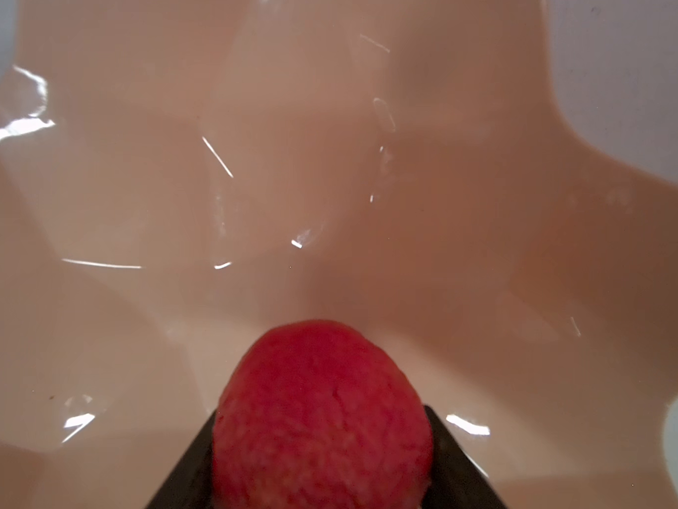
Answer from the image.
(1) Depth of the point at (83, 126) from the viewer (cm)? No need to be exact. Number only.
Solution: 11
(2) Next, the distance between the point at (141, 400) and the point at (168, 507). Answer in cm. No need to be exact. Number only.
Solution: 9
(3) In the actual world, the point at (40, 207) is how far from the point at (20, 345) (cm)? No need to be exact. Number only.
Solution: 5
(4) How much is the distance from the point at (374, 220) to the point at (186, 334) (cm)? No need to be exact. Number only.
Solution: 9
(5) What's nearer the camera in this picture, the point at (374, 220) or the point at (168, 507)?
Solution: point at (168, 507)
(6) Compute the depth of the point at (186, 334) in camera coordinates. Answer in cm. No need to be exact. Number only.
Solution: 13
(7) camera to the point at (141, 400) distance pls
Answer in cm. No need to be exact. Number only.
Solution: 13
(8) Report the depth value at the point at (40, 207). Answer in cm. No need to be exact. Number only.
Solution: 11
